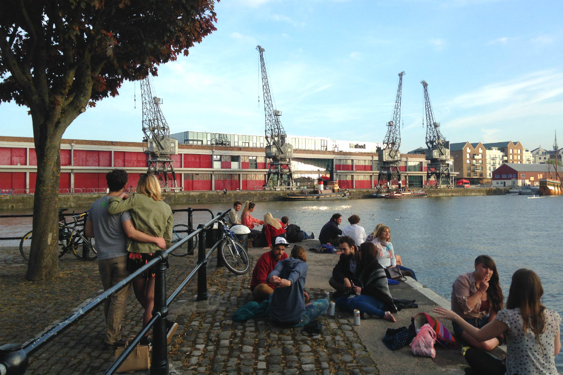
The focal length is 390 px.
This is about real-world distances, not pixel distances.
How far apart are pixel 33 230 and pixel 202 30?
5424mm

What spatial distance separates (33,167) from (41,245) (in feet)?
168

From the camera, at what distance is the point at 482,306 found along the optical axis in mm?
4945

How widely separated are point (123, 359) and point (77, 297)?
14.7 feet

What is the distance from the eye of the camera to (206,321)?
5.21m

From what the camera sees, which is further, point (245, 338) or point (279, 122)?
point (279, 122)

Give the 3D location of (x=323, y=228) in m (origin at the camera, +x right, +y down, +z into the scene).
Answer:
(1.25, 1.23, 11.66)

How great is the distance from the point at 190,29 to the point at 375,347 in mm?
6977

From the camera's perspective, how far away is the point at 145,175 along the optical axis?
4262 mm

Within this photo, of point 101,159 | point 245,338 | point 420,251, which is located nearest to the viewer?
point 245,338

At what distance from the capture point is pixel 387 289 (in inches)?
220

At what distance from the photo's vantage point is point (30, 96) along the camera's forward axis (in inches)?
287

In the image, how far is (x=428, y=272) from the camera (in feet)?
39.7

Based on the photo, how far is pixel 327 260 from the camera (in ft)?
31.2

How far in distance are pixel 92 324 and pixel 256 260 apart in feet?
16.3

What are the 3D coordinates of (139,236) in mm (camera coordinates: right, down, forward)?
(-1494, 523, 4129)

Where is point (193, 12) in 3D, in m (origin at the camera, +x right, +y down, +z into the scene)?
(-1.71, -3.41, 7.59)

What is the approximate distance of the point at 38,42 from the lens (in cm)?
755

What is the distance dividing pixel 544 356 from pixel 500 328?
37cm

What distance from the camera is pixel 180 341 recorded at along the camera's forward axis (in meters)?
4.52

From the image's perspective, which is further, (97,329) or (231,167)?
(231,167)

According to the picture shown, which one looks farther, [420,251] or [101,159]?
[101,159]

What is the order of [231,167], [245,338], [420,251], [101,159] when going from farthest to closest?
1. [231,167]
2. [101,159]
3. [420,251]
4. [245,338]
